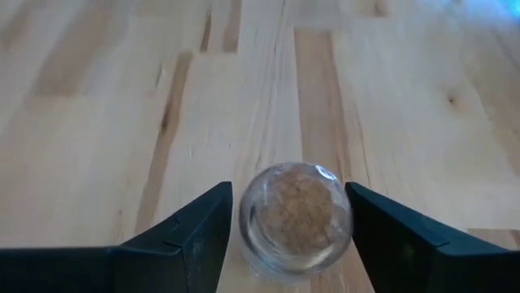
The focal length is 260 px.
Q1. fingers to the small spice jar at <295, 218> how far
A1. 27 millimetres

